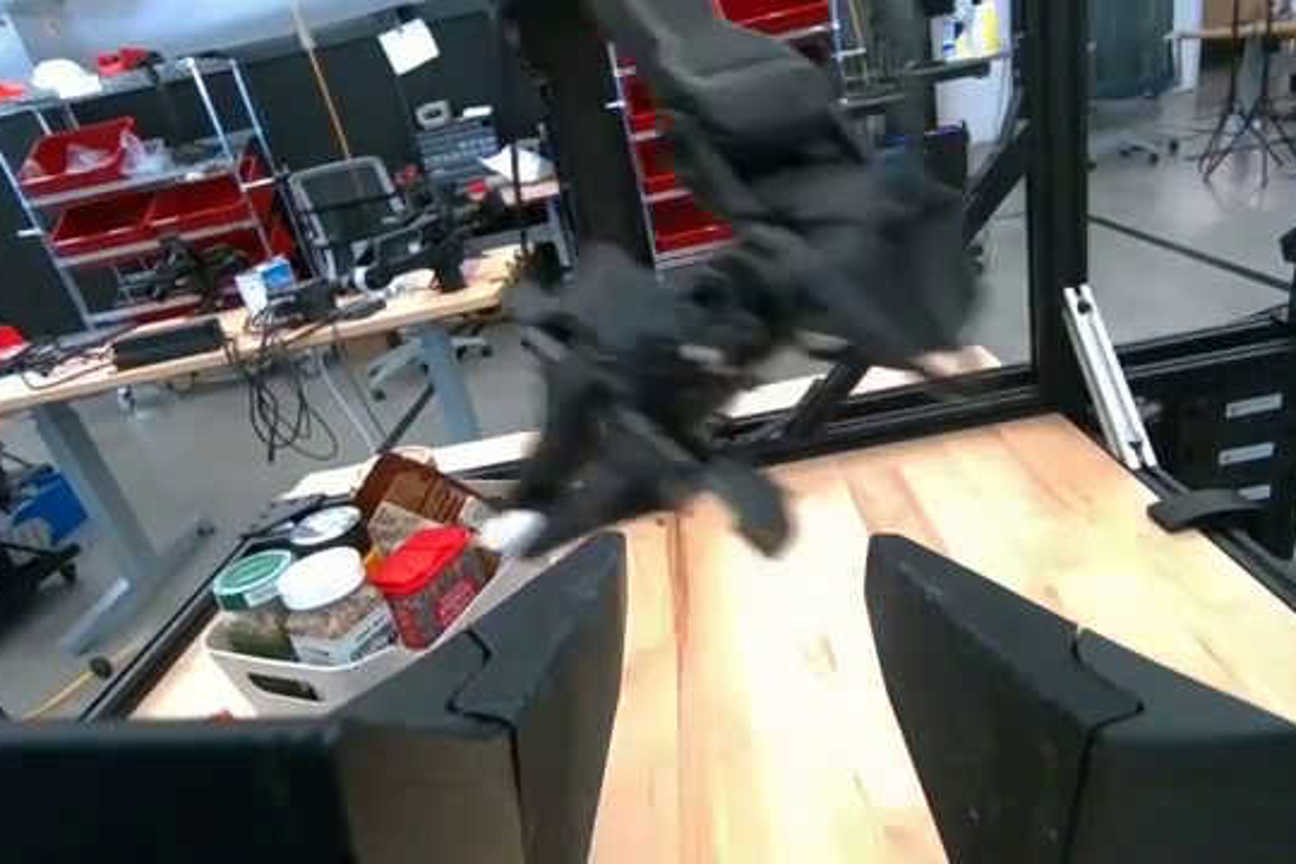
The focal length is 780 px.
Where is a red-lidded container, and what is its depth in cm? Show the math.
Position in the image: (430, 577)
Endpoints: (393, 616), (470, 540)
Apparent size = √((470 - 393)² + (616 - 540)²) = 108 px
True size ≈ 6.7 cm
Distance from the camera = focal length · true size / apparent size = 780 · 6.7 / 108 = 48.4 cm
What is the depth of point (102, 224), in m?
4.32
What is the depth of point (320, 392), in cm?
361.9
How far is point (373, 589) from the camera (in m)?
0.45
